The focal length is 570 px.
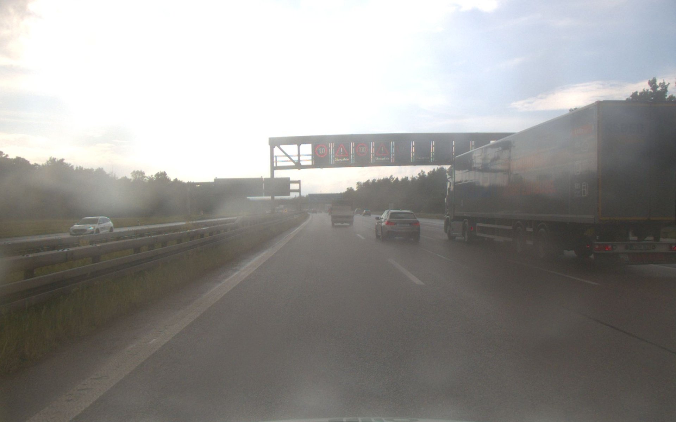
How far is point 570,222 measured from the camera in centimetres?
1300

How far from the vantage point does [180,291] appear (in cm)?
1041

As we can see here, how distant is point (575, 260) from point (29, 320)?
10946 millimetres

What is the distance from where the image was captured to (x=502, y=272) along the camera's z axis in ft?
45.2

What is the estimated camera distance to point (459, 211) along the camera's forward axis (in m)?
27.1

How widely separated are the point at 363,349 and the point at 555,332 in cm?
264

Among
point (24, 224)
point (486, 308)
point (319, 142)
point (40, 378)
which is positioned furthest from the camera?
point (24, 224)

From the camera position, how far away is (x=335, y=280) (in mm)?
12183

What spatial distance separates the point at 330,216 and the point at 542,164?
3357 centimetres

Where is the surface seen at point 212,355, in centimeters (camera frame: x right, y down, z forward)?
(-137, 148, 596)

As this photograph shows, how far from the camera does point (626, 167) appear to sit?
1255cm

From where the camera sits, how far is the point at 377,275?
521 inches

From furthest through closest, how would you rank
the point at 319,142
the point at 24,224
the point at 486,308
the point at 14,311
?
the point at 24,224 > the point at 319,142 > the point at 486,308 > the point at 14,311

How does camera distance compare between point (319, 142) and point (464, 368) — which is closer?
point (464, 368)

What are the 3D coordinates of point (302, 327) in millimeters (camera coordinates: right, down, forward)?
(-528, 1469, 7320)

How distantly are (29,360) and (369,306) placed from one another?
490 centimetres

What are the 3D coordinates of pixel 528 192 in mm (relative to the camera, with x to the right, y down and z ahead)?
(5892, -455, 18093)

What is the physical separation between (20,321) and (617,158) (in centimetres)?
1177

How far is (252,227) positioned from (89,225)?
834 inches

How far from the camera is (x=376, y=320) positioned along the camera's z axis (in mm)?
7782

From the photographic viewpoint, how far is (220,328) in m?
7.23

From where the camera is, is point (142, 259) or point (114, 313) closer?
point (114, 313)

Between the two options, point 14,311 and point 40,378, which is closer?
point 40,378
